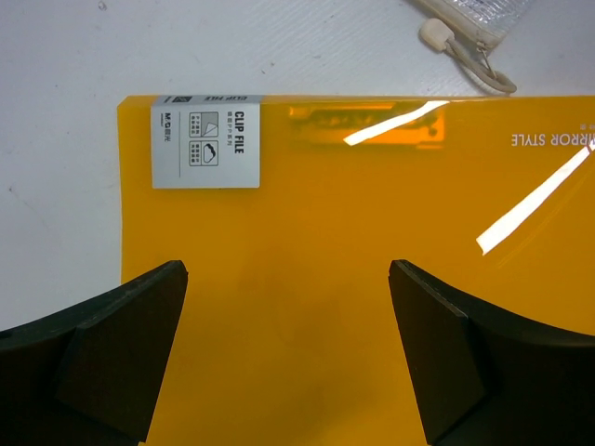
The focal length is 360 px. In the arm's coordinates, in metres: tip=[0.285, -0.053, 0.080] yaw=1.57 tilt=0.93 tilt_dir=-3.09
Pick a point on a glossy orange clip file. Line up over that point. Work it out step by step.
Glossy orange clip file: at (316, 215)
Spot straight below the gripper: (301, 259)
Error right in the picture ≈ 0.010 m
Error up in the picture ≈ 0.028 m
Picture right, in the arm's axes = (cos(yaw), sin(yaw)) = (cos(1.57), sin(1.57)) = (0.001, 1.000)
Picture up, in the arm's axes = (-sin(yaw), cos(yaw)) = (-1.000, 0.001)
Move = error right × picture right + error up × picture up = 0.010 × (0.001, 1.000) + 0.028 × (-1.000, 0.001) = (-0.028, 0.010) m
Target = tip + move = (0.285, -0.053) + (-0.028, 0.010) = (0.257, -0.043) m
Distance to move = √((-0.028)² + 0.010²) = 0.030 m
Lined up already (within 0.02 m)? 0.030 ≥ 0.02, so no
